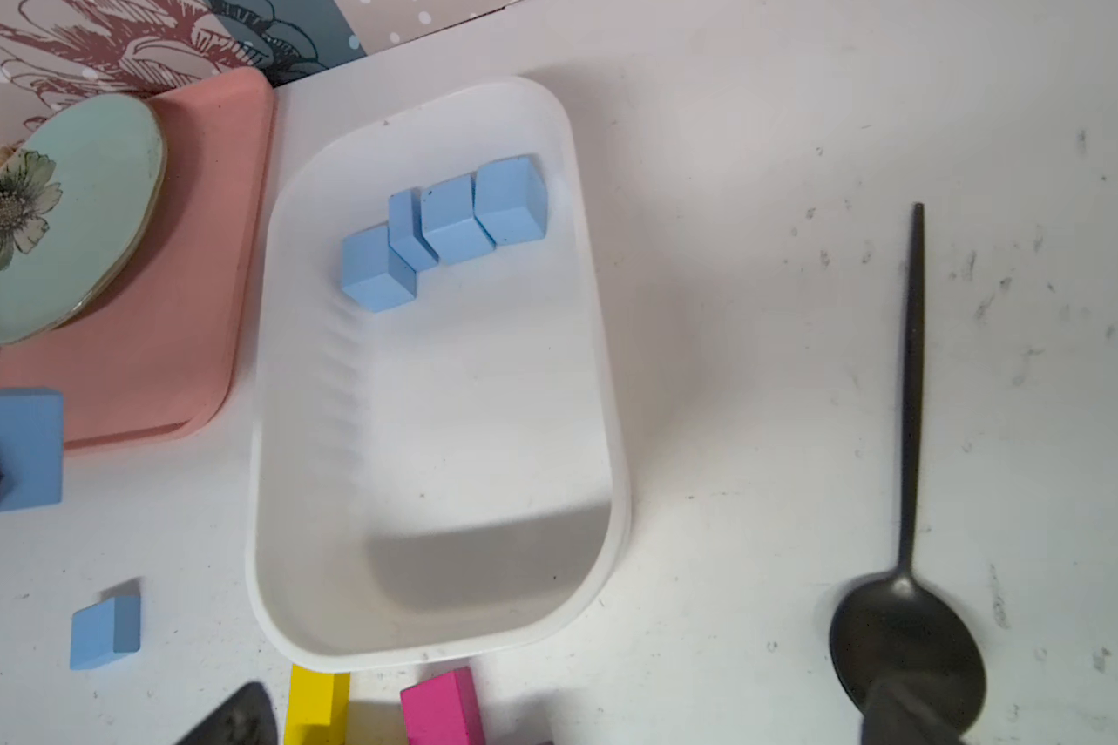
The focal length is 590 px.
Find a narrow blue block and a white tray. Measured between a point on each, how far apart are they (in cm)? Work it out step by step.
Narrow blue block: pixel (512, 203), depth ≈ 30.1 cm
White tray: pixel (443, 486), depth ≈ 29.8 cm
Difference across the image ≈ 13.9 cm
Depth difference = 30.1 − 29.8 = 0.3 cm
Total distance = √(difference across the image² + depth difference²) = √(13.9² + 0.3²) = 13.9 cm
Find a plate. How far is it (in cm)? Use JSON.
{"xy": [59, 221], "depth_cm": 45.1}
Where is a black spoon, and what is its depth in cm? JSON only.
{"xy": [896, 632], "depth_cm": 21.5}
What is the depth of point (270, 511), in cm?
25.9
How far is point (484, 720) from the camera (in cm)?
25.9
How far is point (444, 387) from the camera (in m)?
0.32
